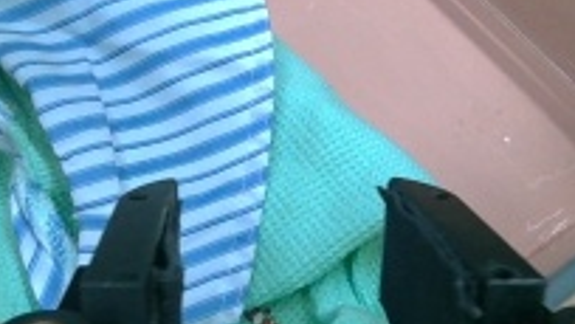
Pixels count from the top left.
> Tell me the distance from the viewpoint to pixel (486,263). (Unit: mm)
74
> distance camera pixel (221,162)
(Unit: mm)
189
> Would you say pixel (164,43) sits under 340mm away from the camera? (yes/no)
yes
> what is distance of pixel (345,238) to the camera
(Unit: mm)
180
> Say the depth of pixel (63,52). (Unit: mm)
189
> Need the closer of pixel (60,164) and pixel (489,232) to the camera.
pixel (489,232)
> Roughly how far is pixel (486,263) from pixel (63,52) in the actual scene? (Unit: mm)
156
